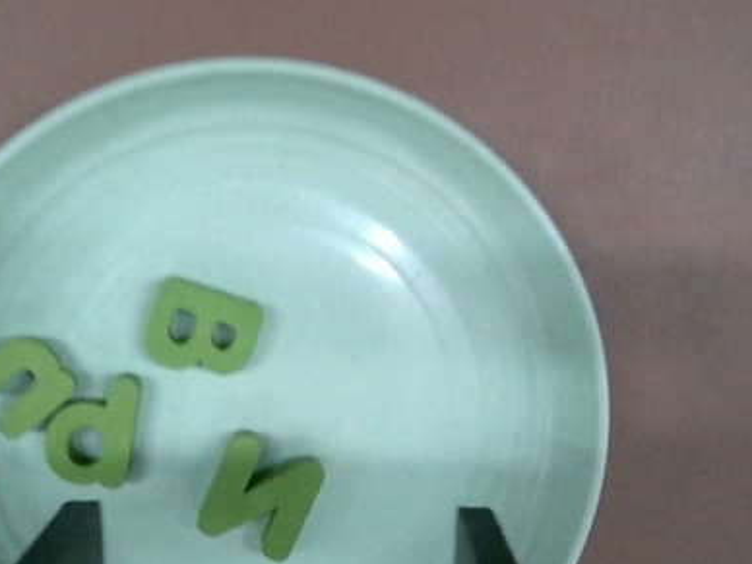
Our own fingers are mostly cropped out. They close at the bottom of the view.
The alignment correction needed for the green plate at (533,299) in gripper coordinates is 70 millimetres right and 49 millimetres up.
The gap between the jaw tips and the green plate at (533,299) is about 101 millimetres.
